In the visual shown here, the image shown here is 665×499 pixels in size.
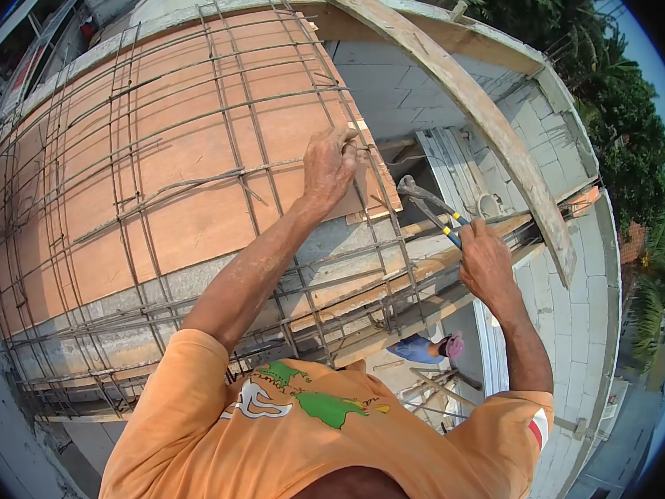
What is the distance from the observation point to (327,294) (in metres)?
0.42

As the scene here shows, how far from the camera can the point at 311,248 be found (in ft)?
1.39

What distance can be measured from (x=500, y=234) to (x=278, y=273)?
545 mm

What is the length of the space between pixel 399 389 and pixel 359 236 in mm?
3993

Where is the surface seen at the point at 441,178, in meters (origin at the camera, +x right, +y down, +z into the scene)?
(0.849, -0.544, 1.803)

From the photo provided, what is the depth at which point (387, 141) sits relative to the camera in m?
1.96

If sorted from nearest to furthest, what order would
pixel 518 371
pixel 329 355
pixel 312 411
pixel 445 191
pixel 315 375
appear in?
pixel 312 411
pixel 518 371
pixel 315 375
pixel 329 355
pixel 445 191

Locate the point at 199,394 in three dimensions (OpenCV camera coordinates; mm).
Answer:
(-119, 133, 182)

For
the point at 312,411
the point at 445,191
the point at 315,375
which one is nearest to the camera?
the point at 312,411

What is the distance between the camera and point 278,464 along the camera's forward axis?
0.14 m

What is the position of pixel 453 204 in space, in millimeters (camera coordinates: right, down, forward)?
(939, -349, 1801)

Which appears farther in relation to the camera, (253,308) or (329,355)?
(329,355)

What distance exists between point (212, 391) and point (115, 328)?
0.987 ft

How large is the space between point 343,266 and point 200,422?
32.6cm

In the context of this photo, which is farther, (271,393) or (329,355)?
(329,355)

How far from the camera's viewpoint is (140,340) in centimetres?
33.8

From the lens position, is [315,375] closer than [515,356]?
No

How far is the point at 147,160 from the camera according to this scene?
365 mm

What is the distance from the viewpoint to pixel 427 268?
1.575 ft

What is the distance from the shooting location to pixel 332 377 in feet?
1.23

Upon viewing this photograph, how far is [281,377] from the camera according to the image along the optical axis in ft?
1.02

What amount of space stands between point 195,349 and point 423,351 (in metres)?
2.19

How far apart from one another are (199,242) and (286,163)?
0.636 ft
